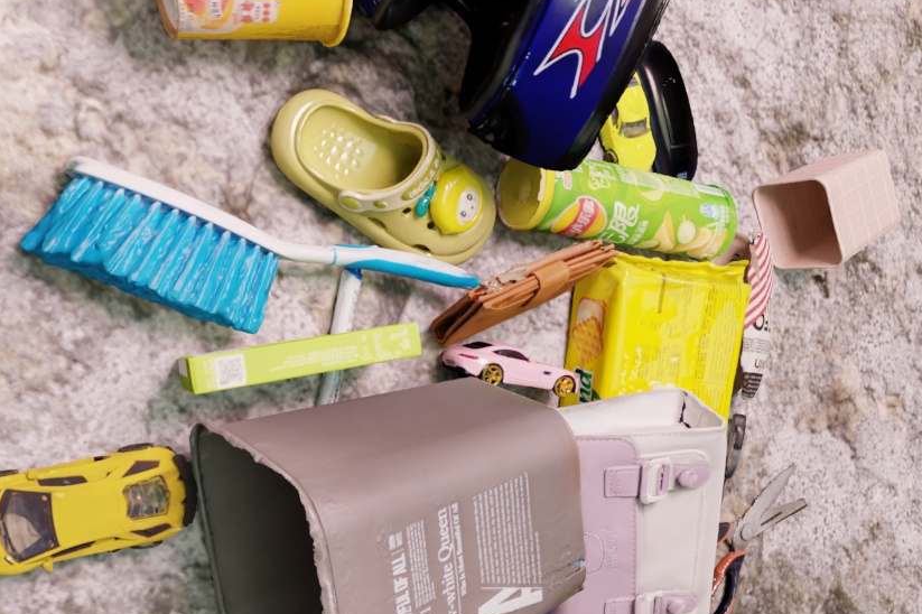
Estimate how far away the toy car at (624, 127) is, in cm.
90.9
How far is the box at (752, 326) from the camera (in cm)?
98.9
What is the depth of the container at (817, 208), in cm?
101.7
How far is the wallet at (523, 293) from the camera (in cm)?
82.1
